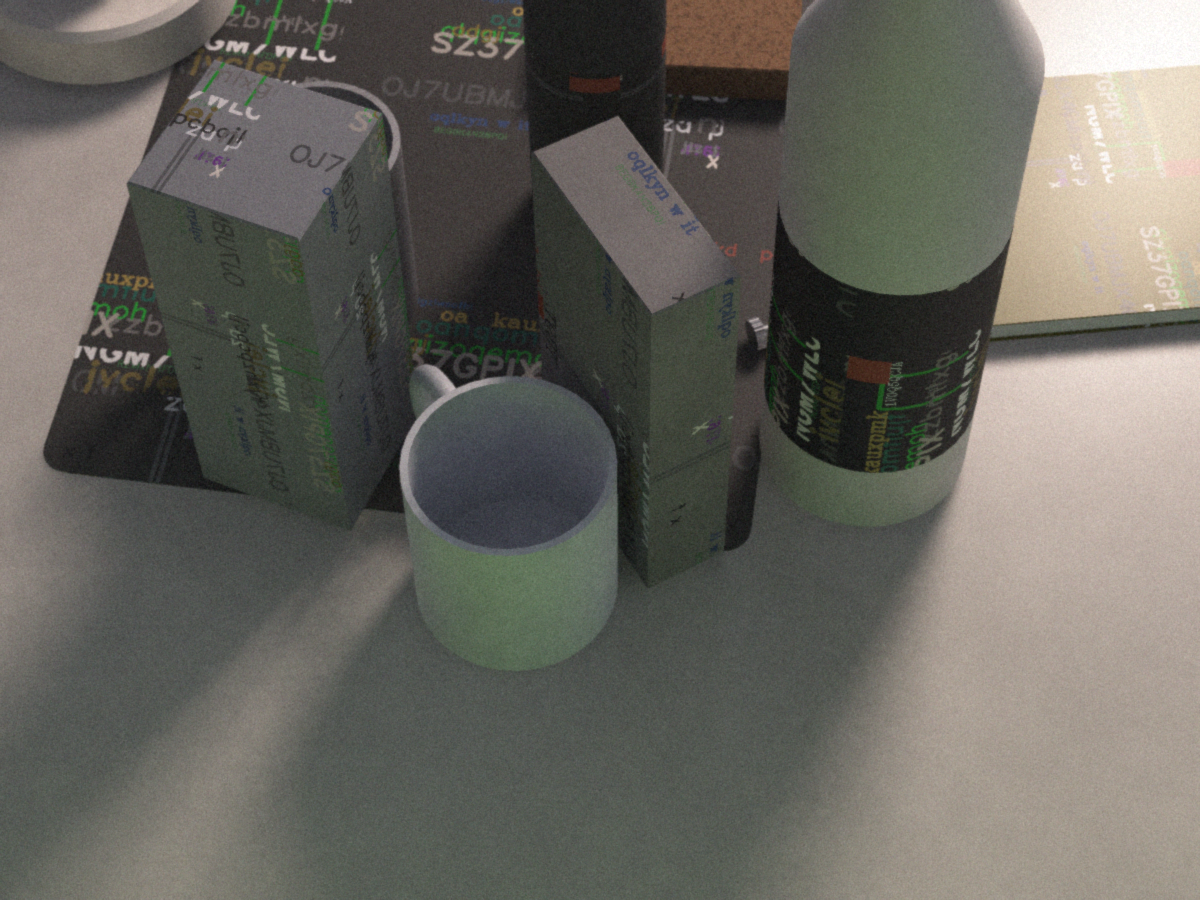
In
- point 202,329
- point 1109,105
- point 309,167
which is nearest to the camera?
point 309,167

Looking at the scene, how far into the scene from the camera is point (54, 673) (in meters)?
0.95

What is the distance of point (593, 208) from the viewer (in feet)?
2.77

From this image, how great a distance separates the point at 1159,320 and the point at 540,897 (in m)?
0.38

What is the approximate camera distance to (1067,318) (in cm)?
103.1

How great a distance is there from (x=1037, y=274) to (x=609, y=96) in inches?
8.29

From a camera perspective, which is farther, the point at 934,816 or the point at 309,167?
the point at 934,816

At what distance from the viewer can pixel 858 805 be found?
912 millimetres

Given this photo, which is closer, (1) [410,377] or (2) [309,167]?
(2) [309,167]

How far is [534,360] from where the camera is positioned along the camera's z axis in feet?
3.40

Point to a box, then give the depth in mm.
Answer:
(640, 338), 838 mm

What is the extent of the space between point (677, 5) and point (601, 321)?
0.31 meters

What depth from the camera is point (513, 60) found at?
3.733 feet

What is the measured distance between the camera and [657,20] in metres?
0.97

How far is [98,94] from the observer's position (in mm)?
1129

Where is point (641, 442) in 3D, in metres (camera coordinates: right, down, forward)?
(0.016, -0.003, 0.889)

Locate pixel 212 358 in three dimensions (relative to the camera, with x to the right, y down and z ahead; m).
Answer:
(-0.151, -0.036, 0.918)

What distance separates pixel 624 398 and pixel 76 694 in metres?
0.25
